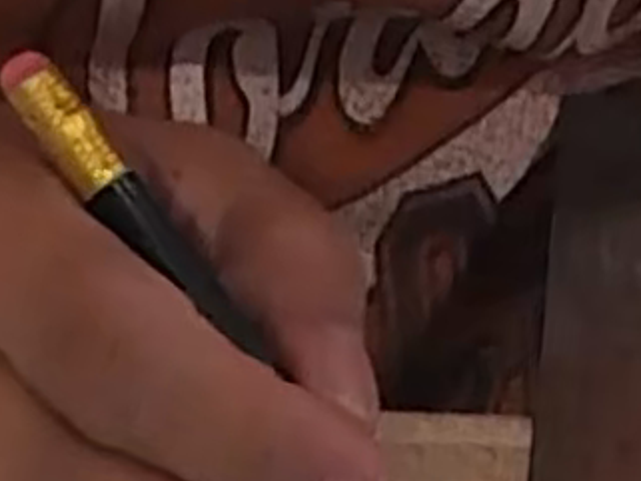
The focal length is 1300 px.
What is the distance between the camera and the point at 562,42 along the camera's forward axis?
300mm

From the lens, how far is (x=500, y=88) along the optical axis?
1.067 feet

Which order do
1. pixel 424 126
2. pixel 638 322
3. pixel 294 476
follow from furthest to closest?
pixel 424 126 > pixel 638 322 > pixel 294 476

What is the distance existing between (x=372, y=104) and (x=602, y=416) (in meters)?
0.107

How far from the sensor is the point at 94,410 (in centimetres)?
17.6

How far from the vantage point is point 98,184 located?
0.195 m

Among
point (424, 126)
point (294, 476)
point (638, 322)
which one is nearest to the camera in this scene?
point (294, 476)

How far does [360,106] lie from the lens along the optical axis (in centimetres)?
32.0

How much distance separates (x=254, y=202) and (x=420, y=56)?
0.388 ft

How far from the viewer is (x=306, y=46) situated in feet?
1.022

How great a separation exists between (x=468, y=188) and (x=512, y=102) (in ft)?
0.081

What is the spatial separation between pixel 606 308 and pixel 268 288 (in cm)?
9.7

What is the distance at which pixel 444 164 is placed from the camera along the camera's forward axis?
0.326 m

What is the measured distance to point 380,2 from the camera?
0.281 meters

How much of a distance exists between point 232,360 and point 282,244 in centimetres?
2.8

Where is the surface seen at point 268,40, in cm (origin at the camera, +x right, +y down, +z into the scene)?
(-1.2, -4.8, 30.9)

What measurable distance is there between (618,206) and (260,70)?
0.299 ft

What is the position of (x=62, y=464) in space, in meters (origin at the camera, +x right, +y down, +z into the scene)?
(-0.035, 0.030, 0.179)

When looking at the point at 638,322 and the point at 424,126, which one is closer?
the point at 638,322

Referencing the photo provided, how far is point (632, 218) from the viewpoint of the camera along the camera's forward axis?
0.959 feet

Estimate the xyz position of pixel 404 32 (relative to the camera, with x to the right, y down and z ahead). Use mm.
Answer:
(20, -50, 312)

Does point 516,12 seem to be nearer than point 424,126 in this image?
Yes

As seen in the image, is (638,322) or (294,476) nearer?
(294,476)
